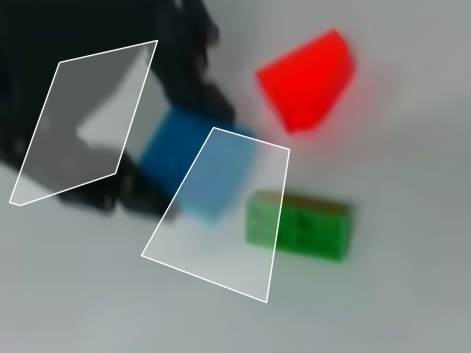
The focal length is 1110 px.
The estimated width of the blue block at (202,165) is 3.3 centimeters.
